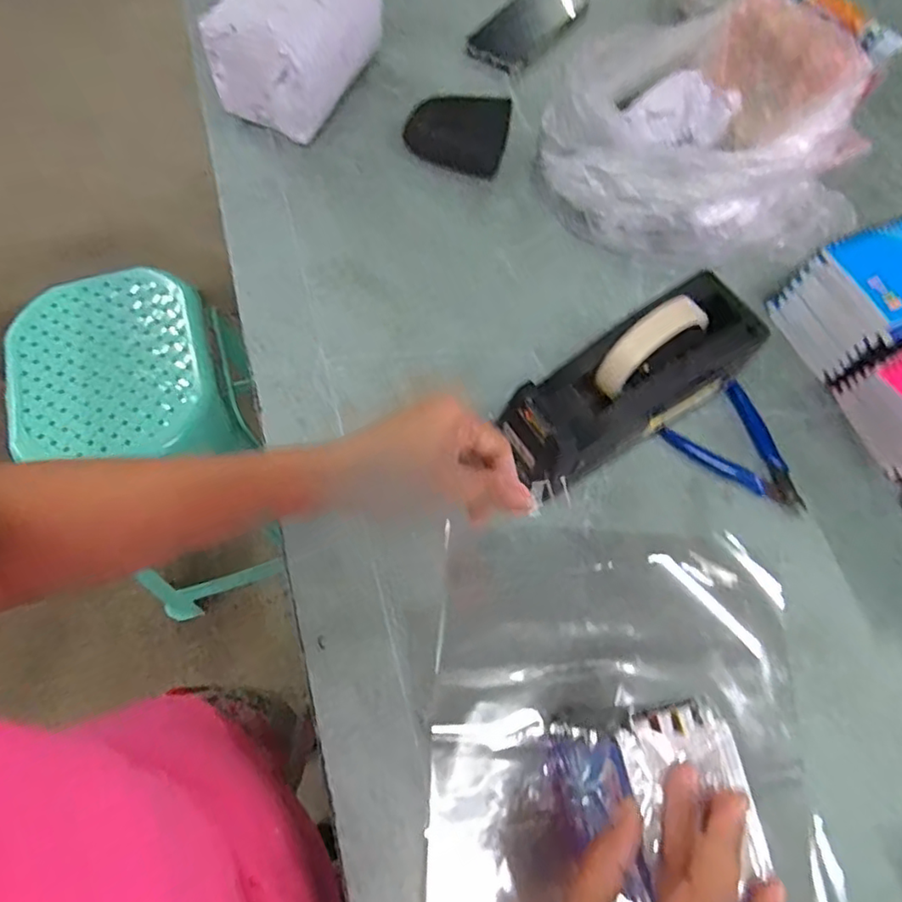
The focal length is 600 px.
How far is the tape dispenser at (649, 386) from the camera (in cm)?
45.5
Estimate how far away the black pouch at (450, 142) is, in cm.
63.1
